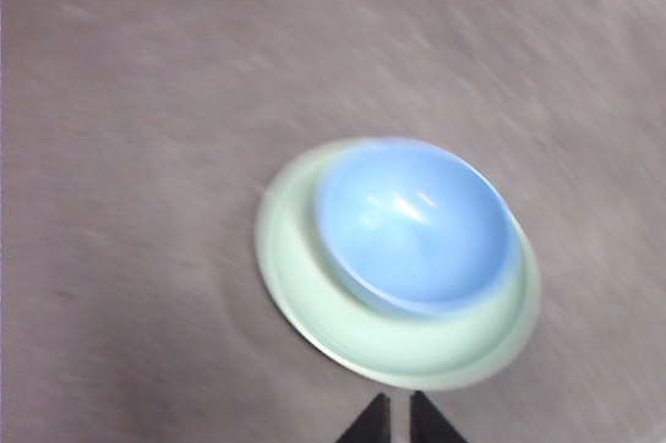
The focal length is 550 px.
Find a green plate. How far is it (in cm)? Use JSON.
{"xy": [414, 354], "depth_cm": 37.8}
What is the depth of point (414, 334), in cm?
38.4
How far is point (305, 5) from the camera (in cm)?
54.4
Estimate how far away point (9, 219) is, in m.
0.36
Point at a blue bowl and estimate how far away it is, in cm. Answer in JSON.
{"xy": [418, 231], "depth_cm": 42.6}
